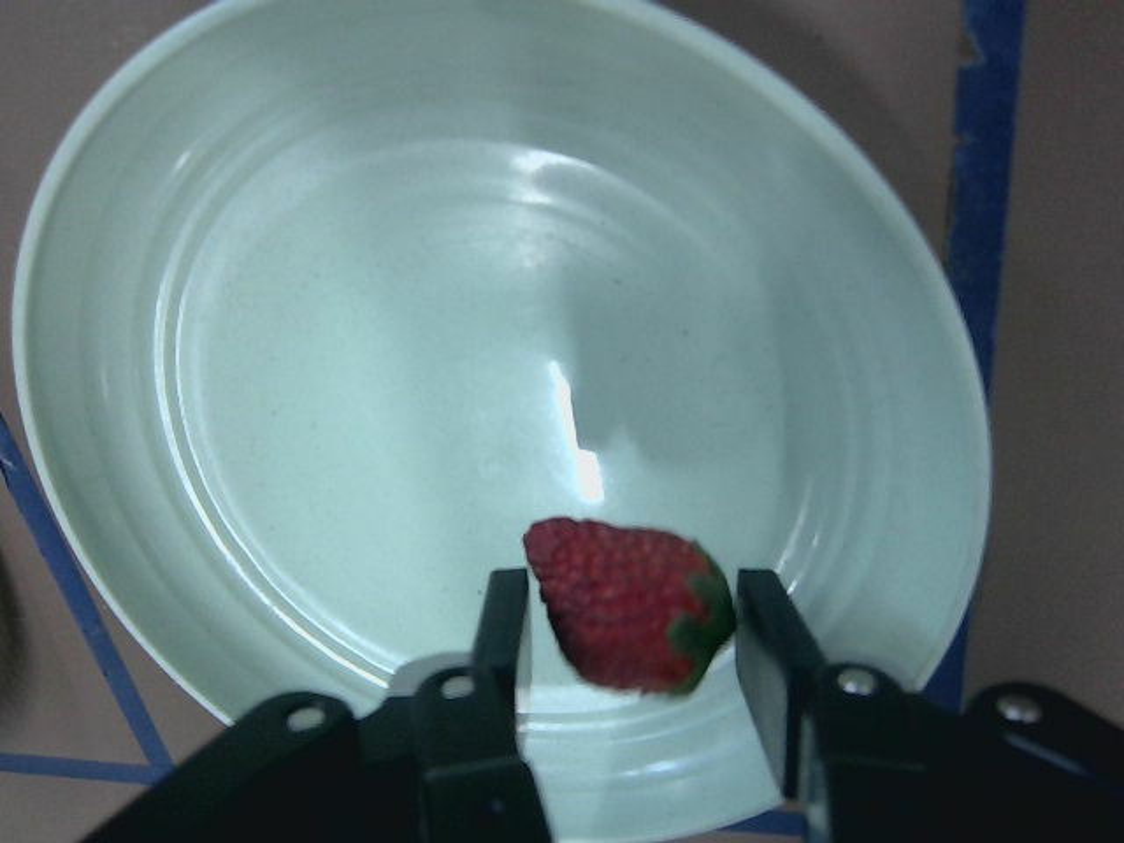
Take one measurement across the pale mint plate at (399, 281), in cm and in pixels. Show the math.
True size ~ 18.7 cm
Edges: (15, 371), (961, 323)
Apparent size = sqrt((961 - 15)**2 + (371 - 323)**2) = 947 px
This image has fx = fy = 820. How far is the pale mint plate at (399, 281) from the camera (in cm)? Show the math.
Distance = focal length * true size / apparent size = 820 * 18.7 / 947 = 16.2 cm
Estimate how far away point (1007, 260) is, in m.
0.150
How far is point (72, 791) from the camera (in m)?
0.290
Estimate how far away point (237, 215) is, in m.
0.165
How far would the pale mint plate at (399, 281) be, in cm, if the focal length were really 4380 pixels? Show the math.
Distance = focal length * true size / apparent size = 4380 * 18.7 / 947 = 86.5 cm
